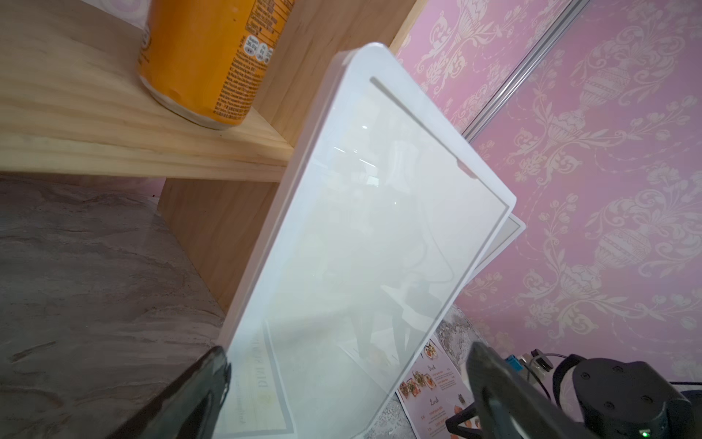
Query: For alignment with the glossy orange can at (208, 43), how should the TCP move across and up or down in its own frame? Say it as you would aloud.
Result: Left seven centimetres; up eleven centimetres.
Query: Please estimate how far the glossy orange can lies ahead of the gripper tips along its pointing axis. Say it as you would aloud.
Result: Nine centimetres.
